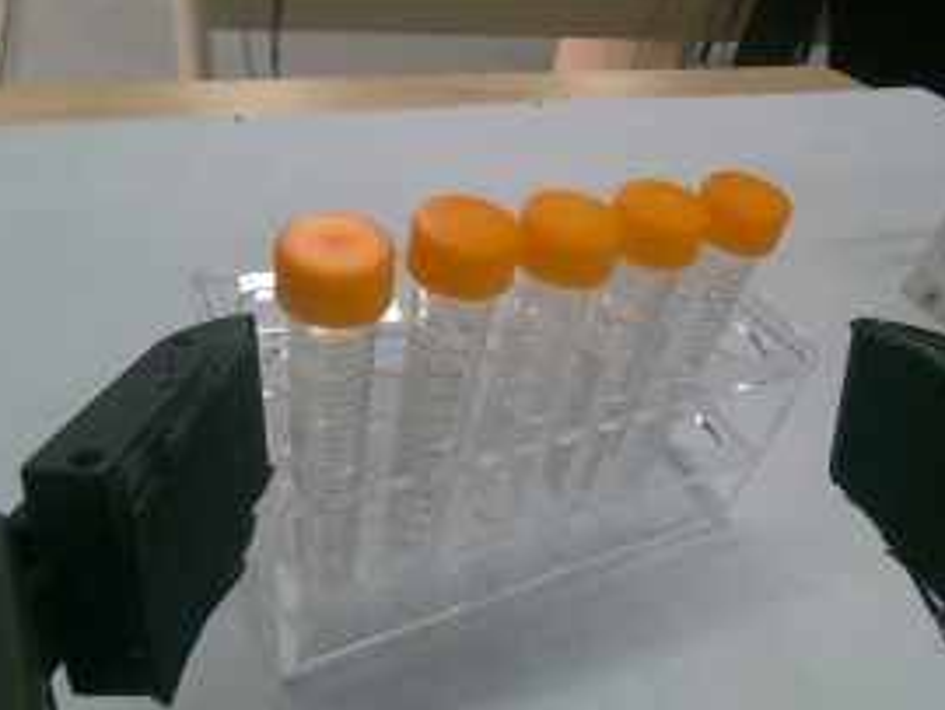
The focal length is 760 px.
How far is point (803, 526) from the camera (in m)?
0.262
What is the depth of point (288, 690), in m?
0.193
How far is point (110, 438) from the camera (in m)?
0.067
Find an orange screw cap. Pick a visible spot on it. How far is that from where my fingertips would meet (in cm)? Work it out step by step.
Where the fingertips would meet: at (539, 363), depth ≈ 11.2 cm
Orange screw cap: at (747, 201), depth ≈ 17.0 cm
Forward = object depth − fingertip depth = 17.0 − 11.2 = 5.8 cm
Right of the fingertips ≈ 5.2 cm
Down from the fingertips ≈ -3.5 cm
Total distance = √(forward² + right² + down²) = √(5.8² + 5.2² + (-3.5)²) = 8.5 cm
